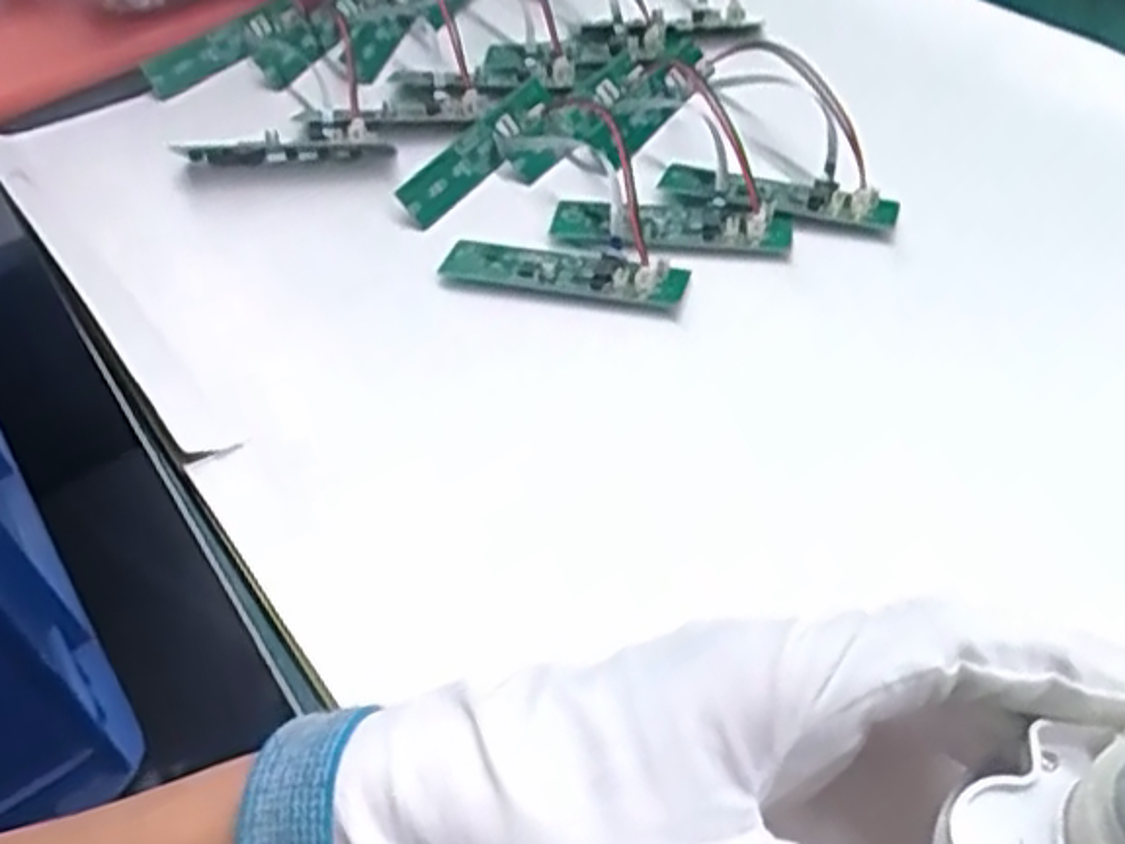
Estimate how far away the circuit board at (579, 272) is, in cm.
36.5
